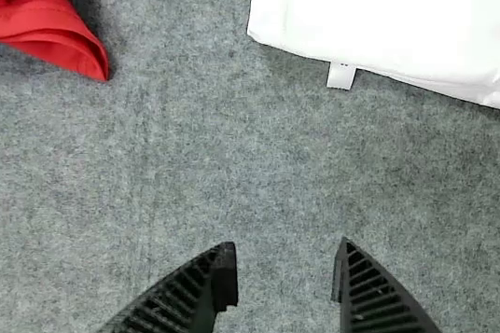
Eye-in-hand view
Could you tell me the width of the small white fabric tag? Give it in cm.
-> 1.4 cm
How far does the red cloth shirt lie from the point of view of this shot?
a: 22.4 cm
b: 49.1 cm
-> a
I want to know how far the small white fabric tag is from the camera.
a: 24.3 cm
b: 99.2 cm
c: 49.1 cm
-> a
